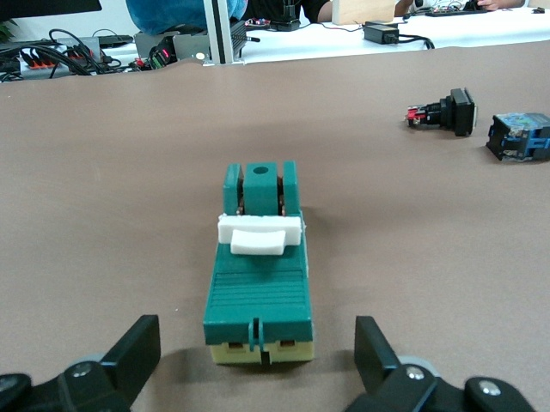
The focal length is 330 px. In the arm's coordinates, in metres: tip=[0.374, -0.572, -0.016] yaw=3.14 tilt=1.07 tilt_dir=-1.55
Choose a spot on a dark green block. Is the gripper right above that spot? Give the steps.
Dark green block: at (258, 274)
Spot straight below the gripper: (256, 335)
Gap right in the picture ≈ 0.004 m
Gap up in the picture ≈ 0.004 m
Picture right, in the arm's axes = (cos(yaw), sin(yaw)) = (cos(3.14), sin(3.14)) = (-1.000, 0.002)
Picture up, in the arm's axes = (-sin(yaw), cos(yaw)) = (-0.002, -1.000)
Move = gap right · picture right + gap up · picture up = 0.004 · (-1.000, 0.002) + 0.004 · (-0.002, -1.000) = (-0.004, -0.004) m
Goal = tip + move = (0.374, -0.572) + (-0.004, -0.004) = (0.370, -0.576) m
Length of the move = √((-0.004)² + (-0.004)²) = 0.006 m
Lined up (within 0.02 m)? 0.006 < 0.02, so yes
